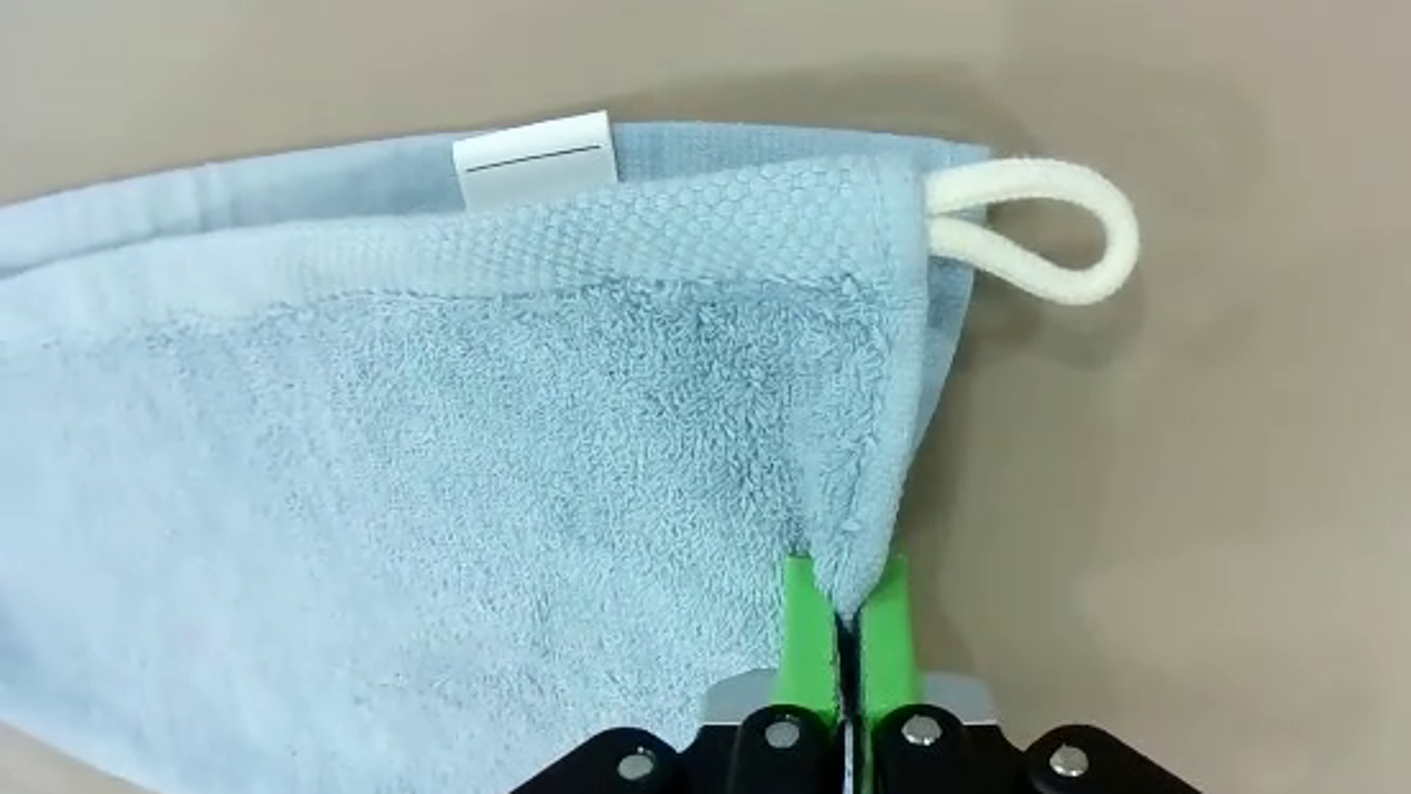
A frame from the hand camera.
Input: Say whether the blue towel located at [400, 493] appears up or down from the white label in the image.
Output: down
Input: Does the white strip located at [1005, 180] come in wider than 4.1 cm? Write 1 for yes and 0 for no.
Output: 0
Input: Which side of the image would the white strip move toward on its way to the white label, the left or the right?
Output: left
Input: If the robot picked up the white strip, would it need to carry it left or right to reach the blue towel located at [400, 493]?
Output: left
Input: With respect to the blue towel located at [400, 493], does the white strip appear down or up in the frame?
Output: up
